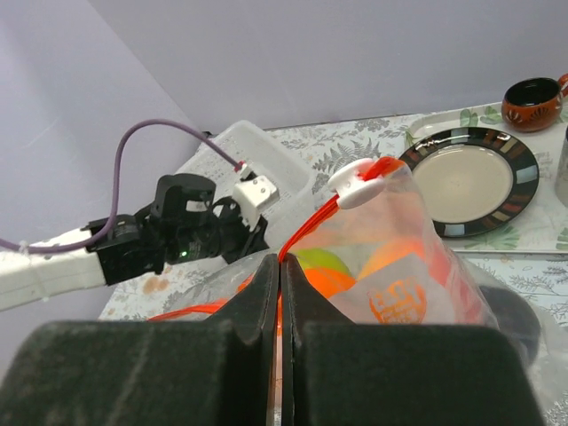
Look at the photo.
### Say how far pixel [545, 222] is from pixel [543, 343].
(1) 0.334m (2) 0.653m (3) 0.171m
(3)

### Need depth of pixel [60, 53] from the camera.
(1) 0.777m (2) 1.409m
(1)

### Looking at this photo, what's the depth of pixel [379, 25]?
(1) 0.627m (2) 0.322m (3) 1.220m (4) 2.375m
(1)

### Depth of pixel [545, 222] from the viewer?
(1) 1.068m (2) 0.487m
(2)

